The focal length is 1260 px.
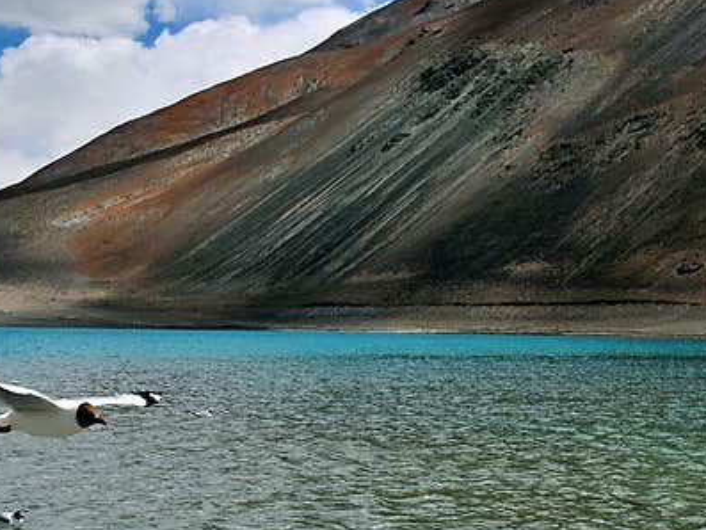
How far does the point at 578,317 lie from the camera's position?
7931cm

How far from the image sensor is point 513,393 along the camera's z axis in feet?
120

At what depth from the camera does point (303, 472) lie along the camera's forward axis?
20800 millimetres

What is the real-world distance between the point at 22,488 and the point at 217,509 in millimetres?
3709

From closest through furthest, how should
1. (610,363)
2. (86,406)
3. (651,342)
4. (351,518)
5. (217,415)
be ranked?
1. (86,406)
2. (351,518)
3. (217,415)
4. (610,363)
5. (651,342)

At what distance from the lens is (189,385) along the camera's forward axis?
41.5m

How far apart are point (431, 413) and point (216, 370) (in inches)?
784

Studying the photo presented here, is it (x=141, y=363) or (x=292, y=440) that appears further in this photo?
(x=141, y=363)

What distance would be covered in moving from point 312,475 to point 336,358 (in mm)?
37682

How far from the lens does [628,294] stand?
7880 cm

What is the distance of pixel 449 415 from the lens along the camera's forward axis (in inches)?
1193

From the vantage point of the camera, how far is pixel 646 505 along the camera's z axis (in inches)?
673

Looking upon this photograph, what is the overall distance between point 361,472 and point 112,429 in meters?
9.44

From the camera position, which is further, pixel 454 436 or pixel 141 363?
pixel 141 363

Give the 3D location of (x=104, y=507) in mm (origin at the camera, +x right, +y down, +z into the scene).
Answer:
(-3507, 3426, 17699)

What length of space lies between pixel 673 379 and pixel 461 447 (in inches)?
727

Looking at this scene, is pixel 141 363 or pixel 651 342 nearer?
pixel 141 363

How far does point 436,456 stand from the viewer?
2277 cm

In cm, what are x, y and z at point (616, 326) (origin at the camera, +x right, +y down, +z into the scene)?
(1602, 374, 7606)

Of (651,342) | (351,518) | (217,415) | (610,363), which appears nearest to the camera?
(351,518)

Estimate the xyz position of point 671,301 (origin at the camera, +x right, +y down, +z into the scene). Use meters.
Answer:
(19.26, 2.22, 75.60)

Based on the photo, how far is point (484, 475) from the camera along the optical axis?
800 inches

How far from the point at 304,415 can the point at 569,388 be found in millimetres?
10752
